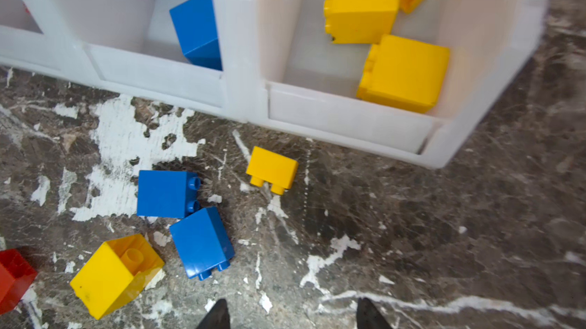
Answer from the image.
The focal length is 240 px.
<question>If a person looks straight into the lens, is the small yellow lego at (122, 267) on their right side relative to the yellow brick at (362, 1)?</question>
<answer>yes</answer>
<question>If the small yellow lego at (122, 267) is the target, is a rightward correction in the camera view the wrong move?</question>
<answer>yes</answer>
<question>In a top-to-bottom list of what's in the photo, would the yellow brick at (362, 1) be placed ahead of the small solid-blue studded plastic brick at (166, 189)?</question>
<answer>yes</answer>
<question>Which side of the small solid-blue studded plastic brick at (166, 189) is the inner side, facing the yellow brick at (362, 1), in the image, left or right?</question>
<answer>right</answer>
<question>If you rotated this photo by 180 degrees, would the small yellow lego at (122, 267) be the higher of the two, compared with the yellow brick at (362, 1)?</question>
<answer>yes</answer>
